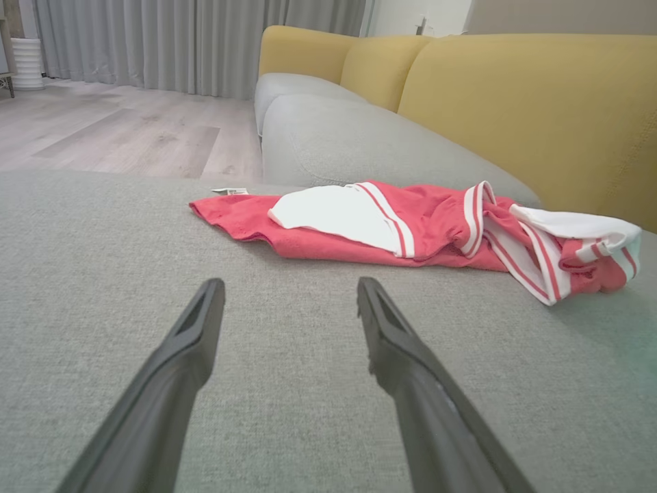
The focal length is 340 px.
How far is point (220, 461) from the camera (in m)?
0.145
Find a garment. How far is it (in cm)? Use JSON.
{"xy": [372, 223], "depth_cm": 31.1}
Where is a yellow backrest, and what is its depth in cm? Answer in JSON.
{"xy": [591, 111], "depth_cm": 66.1}
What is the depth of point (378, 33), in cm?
272.0
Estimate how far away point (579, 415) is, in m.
0.185
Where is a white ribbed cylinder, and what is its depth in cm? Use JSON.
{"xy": [25, 46], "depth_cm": 235.8}
